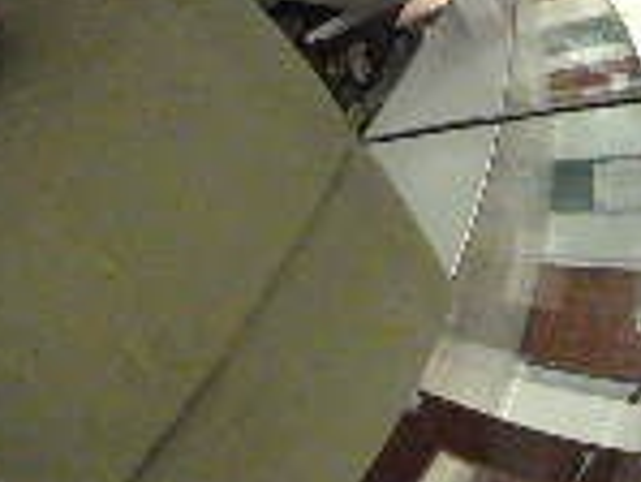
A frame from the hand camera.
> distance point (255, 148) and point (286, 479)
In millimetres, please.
567 mm
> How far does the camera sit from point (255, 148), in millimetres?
411 mm
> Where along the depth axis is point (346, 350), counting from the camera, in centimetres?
58.0 cm
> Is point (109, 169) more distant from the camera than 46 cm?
Nope
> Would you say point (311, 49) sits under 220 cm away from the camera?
Nope
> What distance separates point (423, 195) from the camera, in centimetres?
274.9 cm
